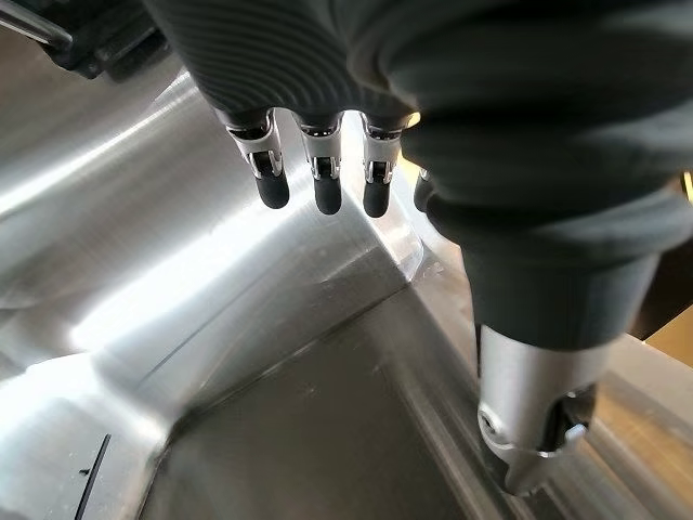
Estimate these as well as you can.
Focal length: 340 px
By my estimate, point (509, 429) is 7.2 cm from the camera.
By my estimate, point (37, 202) is 23.1 cm from the camera.
By my estimate, point (311, 156) is 16.8 cm from the camera.
By my estimate, point (105, 171) is 23.6 cm from the camera.
